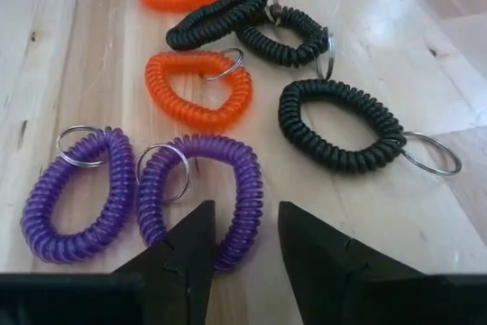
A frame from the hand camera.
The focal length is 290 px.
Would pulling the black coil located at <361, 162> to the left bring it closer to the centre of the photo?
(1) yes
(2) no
1

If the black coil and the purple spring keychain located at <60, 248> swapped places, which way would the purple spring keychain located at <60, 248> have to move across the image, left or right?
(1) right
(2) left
1

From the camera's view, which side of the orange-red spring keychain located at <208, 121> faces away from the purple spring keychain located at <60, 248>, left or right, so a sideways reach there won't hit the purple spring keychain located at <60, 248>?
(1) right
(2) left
1

